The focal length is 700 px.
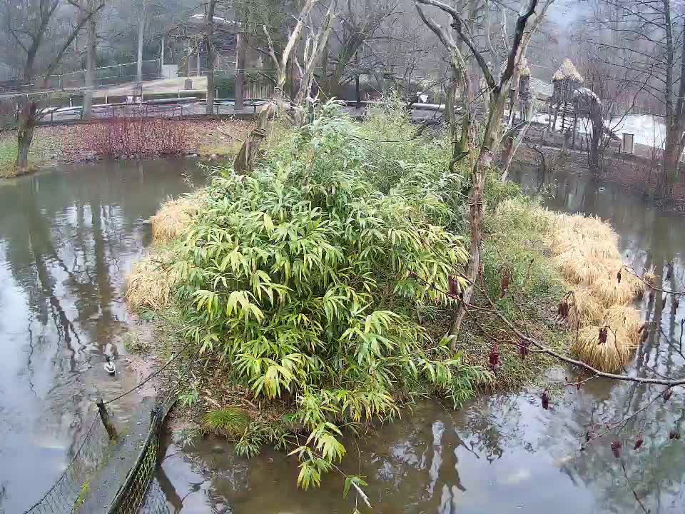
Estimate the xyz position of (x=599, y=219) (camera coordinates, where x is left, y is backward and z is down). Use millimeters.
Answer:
(-4529, -12200, -662)

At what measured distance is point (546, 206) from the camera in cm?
1303

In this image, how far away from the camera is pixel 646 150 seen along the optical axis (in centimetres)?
1742

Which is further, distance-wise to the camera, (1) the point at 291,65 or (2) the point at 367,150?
(1) the point at 291,65

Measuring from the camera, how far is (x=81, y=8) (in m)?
18.7

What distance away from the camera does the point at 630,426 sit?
6461 mm

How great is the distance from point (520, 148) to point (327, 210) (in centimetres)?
1350

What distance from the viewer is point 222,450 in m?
6.00

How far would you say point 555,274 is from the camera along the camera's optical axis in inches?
353

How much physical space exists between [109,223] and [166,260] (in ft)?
15.0

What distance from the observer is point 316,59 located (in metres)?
11.2

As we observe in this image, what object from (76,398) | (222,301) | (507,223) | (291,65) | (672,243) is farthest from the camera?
(291,65)

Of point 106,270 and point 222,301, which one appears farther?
point 106,270

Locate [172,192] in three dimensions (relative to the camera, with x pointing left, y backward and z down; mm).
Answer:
(3592, -14980, -1366)

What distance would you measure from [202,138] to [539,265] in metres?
13.1

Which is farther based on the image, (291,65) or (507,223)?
(291,65)

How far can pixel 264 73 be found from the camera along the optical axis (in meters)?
23.3

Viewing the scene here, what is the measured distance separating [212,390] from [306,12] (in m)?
7.14

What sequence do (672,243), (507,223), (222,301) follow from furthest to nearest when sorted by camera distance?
(672,243) > (507,223) > (222,301)

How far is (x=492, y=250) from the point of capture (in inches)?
327

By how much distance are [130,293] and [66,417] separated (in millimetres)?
2767

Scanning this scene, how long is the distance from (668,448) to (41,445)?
216 inches

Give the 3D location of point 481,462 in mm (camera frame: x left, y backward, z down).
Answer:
(-1199, -5975, 1768)
